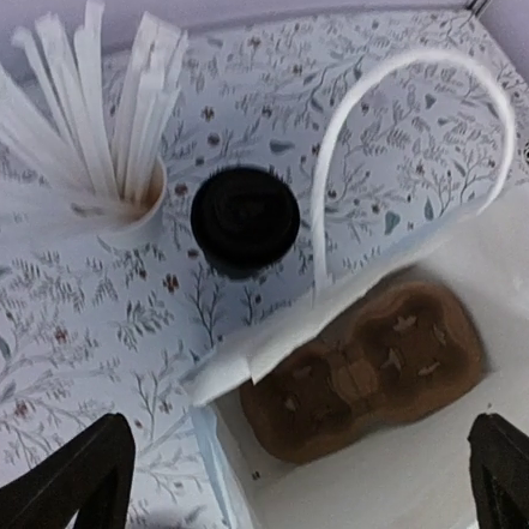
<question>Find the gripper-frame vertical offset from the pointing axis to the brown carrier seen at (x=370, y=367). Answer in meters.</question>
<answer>down 0.154 m</answer>
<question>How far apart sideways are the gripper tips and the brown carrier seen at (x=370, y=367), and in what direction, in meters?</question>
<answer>right 0.058 m</answer>
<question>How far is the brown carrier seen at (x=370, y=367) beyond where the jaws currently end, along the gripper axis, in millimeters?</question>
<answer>~187 mm</answer>
